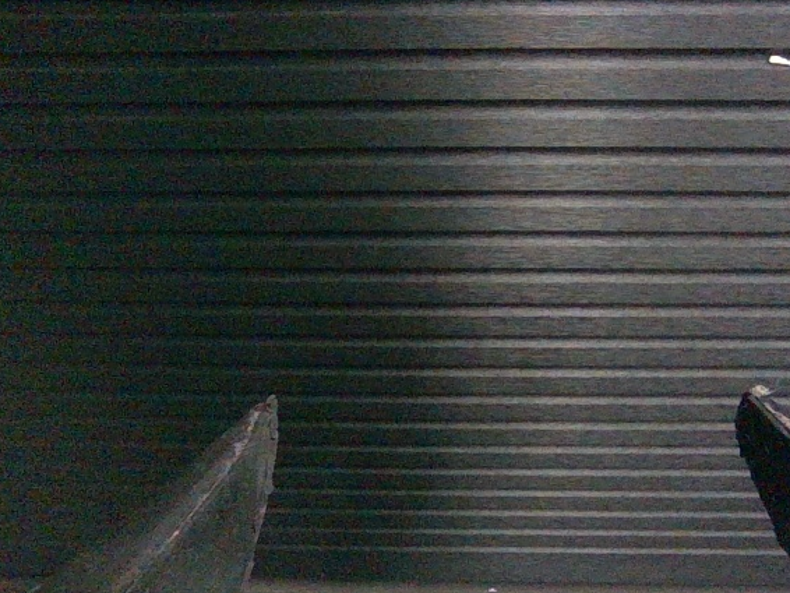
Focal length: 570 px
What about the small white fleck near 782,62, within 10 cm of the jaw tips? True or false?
false
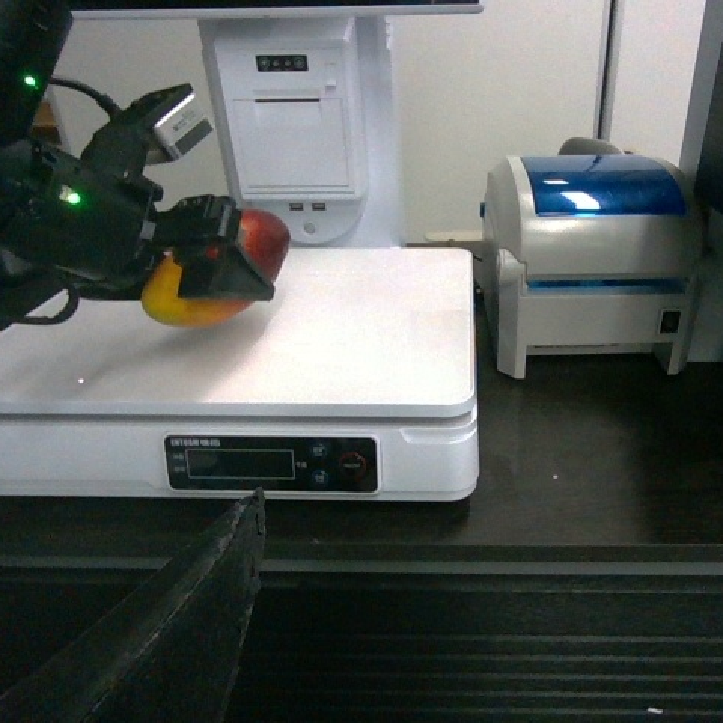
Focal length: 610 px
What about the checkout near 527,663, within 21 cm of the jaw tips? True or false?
false
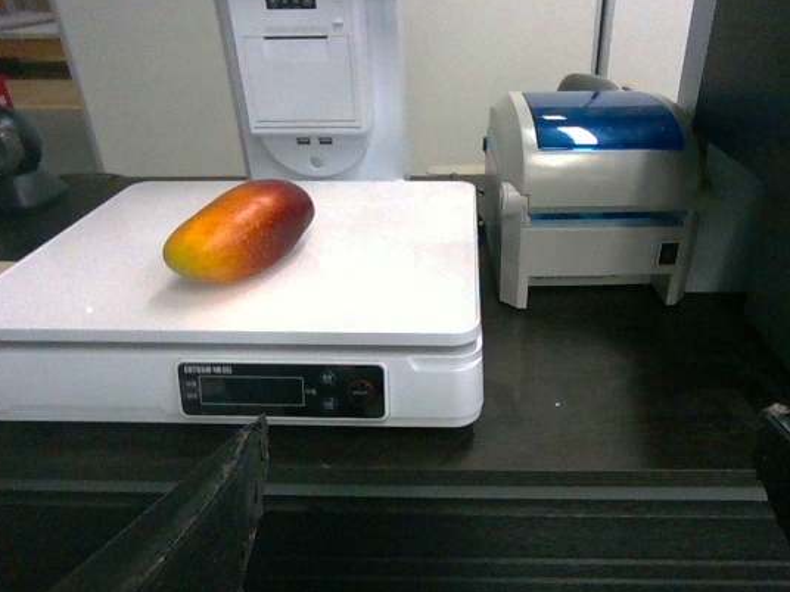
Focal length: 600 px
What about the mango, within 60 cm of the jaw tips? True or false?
true
